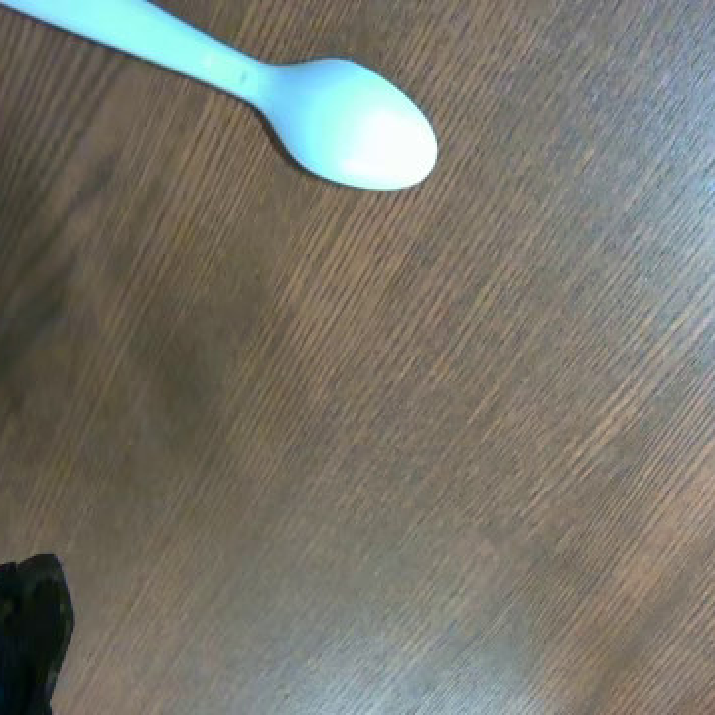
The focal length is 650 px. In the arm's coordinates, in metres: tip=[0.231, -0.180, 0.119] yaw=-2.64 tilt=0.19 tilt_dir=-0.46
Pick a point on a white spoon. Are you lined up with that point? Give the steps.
White spoon: at (352, 128)
Where the gripper would land: (423, 359)
Gap right in the picture ≈ -0.021 m
Gap up in the picture ≈ 0.073 m
Picture right, in the arm's axes = (cos(yaw), sin(yaw)) = (cos(-2.64), sin(-2.64)) = (-0.877, -0.481)
Picture up, in the arm's axes = (-sin(yaw), cos(yaw)) = (0.481, -0.877)
Move = gap right × picture right + gap up × picture up = -0.021 × (-0.877, -0.481) + 0.073 × (0.481, -0.877) = (0.054, -0.054) m
New position = tip + move = (0.231, -0.180) + (0.054, -0.054) = (0.285, -0.234) m
Length of the move = √(0.054² + (-0.054)²) = 0.076 m
Lined up (within 0.02 m)? 0.076 ≥ 0.02, so no
